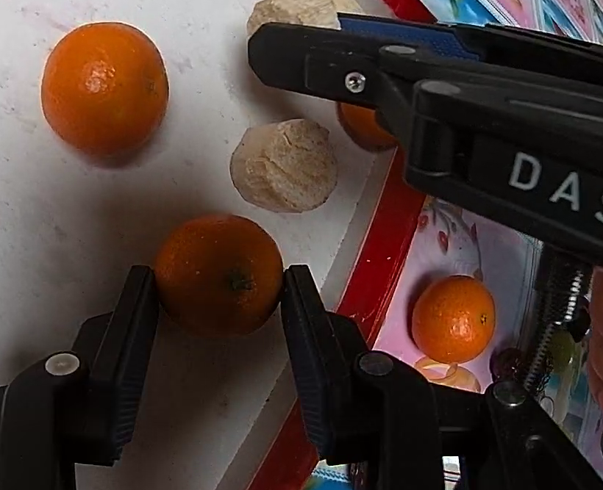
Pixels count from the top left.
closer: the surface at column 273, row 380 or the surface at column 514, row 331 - the surface at column 273, row 380
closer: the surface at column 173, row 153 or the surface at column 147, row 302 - the surface at column 147, row 302
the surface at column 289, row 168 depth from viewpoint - 13cm
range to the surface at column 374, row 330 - 14cm
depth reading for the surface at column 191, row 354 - 13cm
